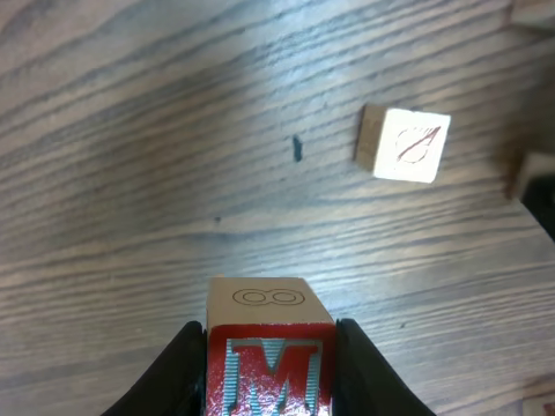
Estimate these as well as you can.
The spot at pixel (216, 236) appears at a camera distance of 20.6 cm.
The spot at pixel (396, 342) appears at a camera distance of 24.2 cm.
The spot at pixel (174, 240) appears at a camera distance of 20.4 cm.
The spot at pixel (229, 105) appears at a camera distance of 18.5 cm.
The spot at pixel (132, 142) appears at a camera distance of 18.5 cm.
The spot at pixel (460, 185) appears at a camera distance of 21.1 cm.
